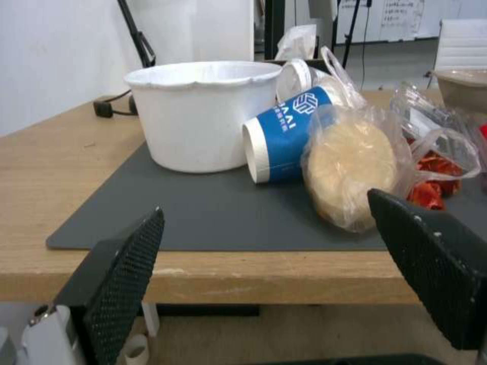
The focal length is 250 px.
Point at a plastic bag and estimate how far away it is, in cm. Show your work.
Pixel: (297, 43)
Edge pixels: (278, 42), (315, 42)
Span in pixels = 315 − 278 = 37 px
Real span ≈ 10.2 cm
Depth = focal length × real span / span in pixels = 250 × 10.2 / 37 = 68.9 cm
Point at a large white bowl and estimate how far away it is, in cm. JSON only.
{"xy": [195, 105], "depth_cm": 28.3}
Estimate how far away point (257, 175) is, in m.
0.280
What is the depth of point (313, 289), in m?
0.193
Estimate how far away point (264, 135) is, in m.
0.272
